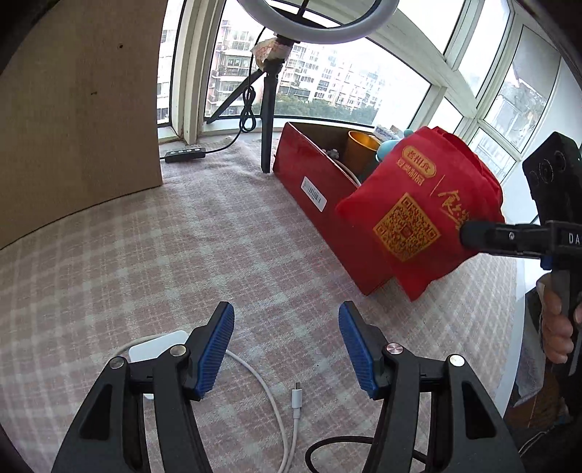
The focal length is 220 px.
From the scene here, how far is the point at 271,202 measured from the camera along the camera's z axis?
29.4 centimetres

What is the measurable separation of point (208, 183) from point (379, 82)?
59.8 cm

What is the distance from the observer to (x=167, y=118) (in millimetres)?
316

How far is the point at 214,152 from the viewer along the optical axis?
0.336m

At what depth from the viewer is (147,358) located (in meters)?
0.127

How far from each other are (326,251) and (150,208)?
222 millimetres

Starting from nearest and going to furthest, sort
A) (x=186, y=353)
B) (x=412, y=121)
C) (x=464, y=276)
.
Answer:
1. (x=186, y=353)
2. (x=464, y=276)
3. (x=412, y=121)

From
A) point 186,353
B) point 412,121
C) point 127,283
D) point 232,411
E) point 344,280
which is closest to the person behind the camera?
point 186,353

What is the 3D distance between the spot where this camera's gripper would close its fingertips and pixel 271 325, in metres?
0.074

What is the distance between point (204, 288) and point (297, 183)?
7.04 inches

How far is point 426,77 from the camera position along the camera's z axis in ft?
1.679

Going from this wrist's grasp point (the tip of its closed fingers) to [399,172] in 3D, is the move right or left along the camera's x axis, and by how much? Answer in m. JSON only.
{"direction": "right", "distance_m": 0.076}

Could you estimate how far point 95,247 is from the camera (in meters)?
0.181

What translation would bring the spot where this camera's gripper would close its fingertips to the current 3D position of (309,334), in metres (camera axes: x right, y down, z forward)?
(0.019, 0.046, 0.066)

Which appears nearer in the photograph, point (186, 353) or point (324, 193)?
point (186, 353)

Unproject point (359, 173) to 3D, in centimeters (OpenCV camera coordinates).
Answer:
(12.0, -12.5, 35.4)

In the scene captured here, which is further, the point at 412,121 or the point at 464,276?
the point at 412,121

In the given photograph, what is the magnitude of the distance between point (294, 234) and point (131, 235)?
193 millimetres

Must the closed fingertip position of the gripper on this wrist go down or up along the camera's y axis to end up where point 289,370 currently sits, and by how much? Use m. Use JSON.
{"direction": "down", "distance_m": 0.070}

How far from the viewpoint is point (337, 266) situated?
0.257 metres

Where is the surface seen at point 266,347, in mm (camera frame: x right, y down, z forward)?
(-19, 86, 180)

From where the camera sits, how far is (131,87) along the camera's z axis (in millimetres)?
155

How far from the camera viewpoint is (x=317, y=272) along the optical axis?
0.243m

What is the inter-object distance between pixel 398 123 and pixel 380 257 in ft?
2.504

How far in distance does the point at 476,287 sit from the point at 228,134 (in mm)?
567

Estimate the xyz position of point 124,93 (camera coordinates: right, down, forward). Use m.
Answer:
(-0.182, -0.172, 0.155)
